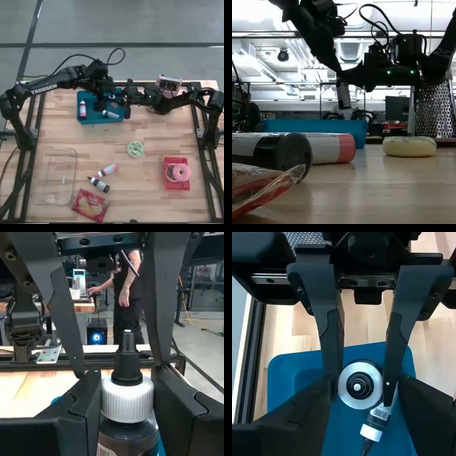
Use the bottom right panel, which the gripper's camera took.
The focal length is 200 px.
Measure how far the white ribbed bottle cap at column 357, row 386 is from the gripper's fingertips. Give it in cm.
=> roughly 0.7 centimetres
